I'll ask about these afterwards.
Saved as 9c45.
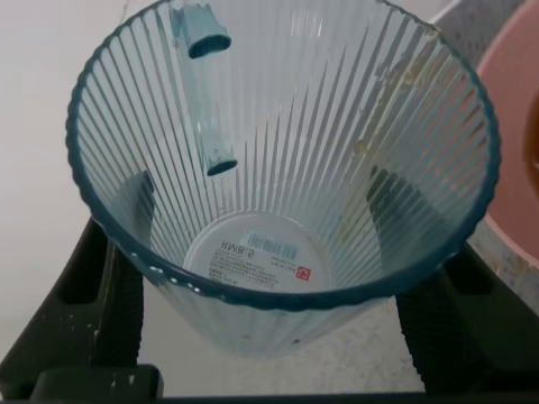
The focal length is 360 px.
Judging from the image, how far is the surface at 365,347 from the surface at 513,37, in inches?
10in
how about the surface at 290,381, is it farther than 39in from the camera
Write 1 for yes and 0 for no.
0
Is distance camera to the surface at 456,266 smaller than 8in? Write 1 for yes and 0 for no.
1
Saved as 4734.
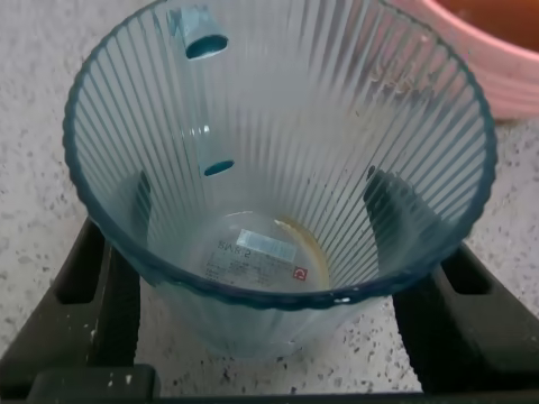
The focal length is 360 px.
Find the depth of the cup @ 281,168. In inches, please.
6in
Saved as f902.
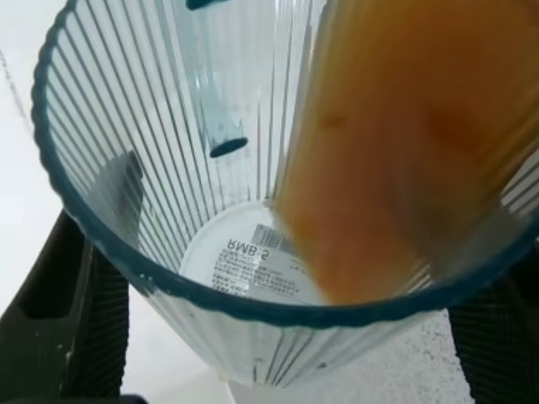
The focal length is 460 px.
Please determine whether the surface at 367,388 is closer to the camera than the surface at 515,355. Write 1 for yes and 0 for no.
0
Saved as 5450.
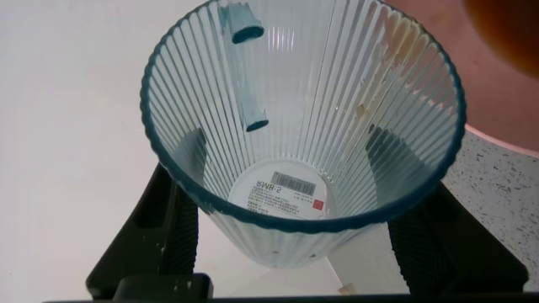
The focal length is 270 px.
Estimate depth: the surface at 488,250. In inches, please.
3in
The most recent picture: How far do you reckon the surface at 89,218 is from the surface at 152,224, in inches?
18in
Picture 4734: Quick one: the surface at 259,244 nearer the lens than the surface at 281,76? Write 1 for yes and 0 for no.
0
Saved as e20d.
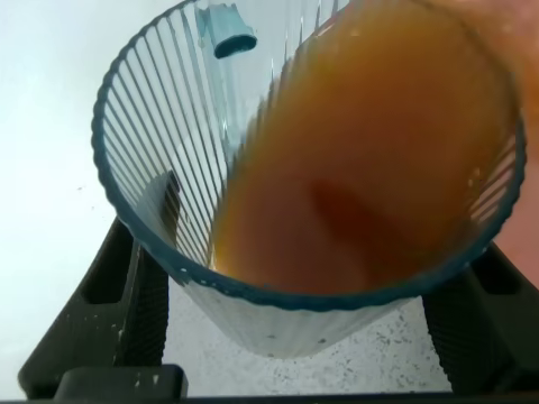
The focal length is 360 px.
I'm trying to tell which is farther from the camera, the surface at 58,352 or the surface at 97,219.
the surface at 97,219
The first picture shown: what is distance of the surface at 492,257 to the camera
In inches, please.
10in
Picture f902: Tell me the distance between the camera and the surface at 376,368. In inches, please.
17in
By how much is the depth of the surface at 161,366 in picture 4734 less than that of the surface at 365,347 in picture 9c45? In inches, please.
7in
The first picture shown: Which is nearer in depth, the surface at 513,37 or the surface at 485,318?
the surface at 485,318
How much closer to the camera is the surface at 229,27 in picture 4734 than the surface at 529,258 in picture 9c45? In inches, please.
2in
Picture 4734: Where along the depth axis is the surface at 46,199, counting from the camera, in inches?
7in
